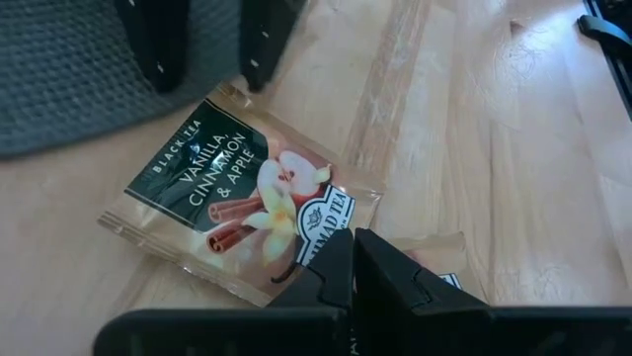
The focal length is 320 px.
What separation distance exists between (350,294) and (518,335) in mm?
34

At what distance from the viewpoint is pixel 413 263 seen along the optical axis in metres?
0.077

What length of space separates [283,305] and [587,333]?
0.045m

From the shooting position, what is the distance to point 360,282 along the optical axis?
0.299ft

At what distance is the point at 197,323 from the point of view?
3.5cm

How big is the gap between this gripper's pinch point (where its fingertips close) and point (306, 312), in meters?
0.075

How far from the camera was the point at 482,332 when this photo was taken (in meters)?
0.037

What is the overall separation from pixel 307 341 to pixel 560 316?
0.029 metres

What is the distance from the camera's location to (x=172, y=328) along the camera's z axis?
1.41 inches

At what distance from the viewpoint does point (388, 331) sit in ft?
0.232

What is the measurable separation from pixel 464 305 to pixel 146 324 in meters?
0.053

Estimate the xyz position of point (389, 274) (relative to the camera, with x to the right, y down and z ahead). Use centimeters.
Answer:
(1.6, 2.1, 7.2)

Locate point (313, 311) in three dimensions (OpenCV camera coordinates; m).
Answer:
(-0.001, 0.014, 0.036)

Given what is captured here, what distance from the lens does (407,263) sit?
0.253 ft

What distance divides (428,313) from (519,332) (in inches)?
0.73

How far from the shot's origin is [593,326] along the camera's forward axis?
0.036 m

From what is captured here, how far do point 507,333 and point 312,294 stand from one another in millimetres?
36

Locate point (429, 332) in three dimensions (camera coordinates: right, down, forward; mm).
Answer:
(18, 24, 51)

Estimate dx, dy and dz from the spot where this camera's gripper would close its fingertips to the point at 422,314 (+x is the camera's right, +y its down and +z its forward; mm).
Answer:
(8, 4, -55)

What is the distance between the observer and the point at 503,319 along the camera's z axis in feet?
0.116
